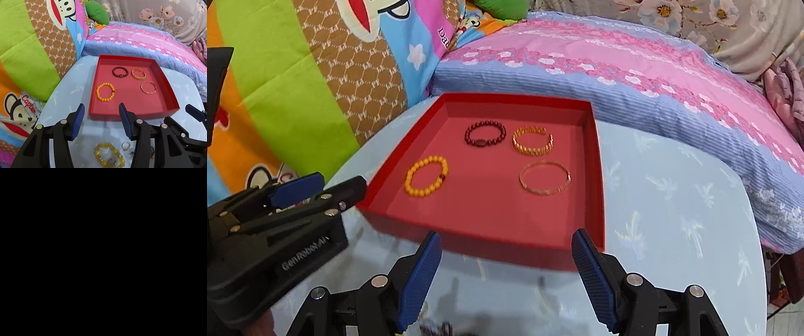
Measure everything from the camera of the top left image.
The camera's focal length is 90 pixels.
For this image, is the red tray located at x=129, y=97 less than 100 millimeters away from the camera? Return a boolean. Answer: False
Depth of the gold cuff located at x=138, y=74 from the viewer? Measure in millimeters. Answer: 324 millimeters.
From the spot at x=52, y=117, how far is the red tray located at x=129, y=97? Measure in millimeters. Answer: 235 millimeters.
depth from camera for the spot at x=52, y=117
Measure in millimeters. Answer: 205 millimeters.
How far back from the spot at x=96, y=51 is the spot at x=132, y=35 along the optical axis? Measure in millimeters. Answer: 96 millimeters.
